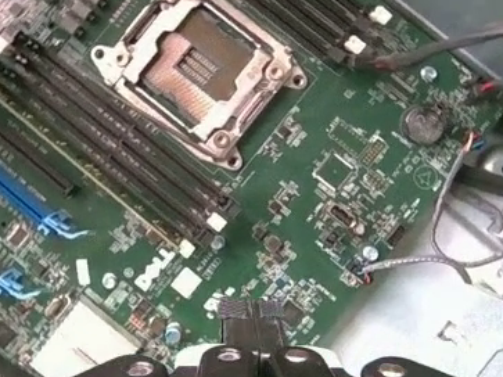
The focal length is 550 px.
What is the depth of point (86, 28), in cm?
30.2
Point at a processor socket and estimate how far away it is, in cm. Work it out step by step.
Position in the image: (196, 65)
Opposite edges: (136, 18), (258, 114)
Apparent size = sqrt((258 - 136)**2 + (114 - 18)**2) = 155 px
Actual size ~ 8.5 cm
Depth = focal length * actual size / apparent size = 550 * 8.5 / 155 = 30.2 cm
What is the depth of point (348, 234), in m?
0.29
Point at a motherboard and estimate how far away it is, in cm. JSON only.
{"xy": [128, 129], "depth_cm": 29.6}
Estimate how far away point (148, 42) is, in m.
0.29
